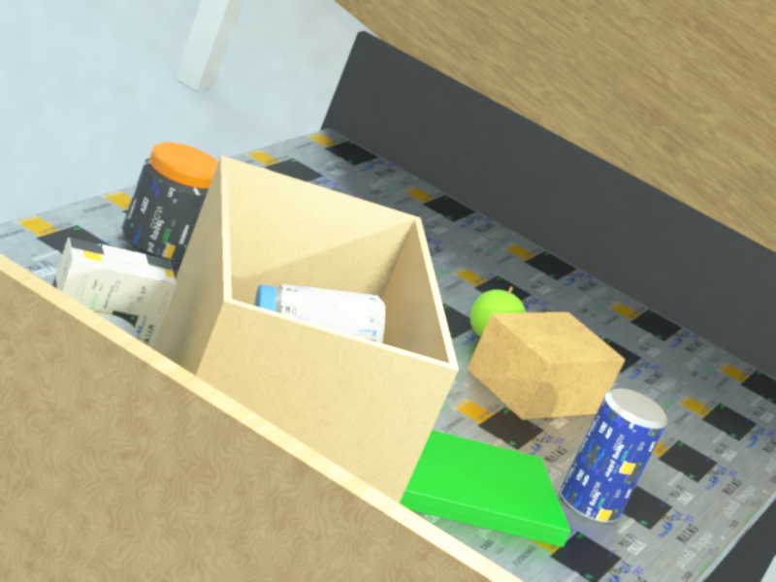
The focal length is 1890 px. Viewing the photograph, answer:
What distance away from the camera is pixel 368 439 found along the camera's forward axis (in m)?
1.562

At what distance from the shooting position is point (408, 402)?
154.9 centimetres

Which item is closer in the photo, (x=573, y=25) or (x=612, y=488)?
(x=612, y=488)

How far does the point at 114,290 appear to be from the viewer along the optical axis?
63.08 inches

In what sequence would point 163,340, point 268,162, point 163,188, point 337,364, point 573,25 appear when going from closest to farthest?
point 337,364, point 163,340, point 163,188, point 268,162, point 573,25

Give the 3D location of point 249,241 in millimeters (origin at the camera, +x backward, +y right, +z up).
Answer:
(-1795, -131, 47)

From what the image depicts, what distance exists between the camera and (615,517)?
6.180ft

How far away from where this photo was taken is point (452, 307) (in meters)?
2.217

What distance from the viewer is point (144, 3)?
5475 mm

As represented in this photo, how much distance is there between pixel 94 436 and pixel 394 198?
3.744 ft

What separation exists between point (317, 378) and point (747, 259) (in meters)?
0.995

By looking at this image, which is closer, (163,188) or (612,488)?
(612,488)

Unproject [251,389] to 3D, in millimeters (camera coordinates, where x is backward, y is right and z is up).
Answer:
(-1531, -110, -80)

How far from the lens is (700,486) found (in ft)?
6.693

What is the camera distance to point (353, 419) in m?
1.552

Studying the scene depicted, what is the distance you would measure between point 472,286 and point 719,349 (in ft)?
1.145

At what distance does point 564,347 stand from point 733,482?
24.4 centimetres
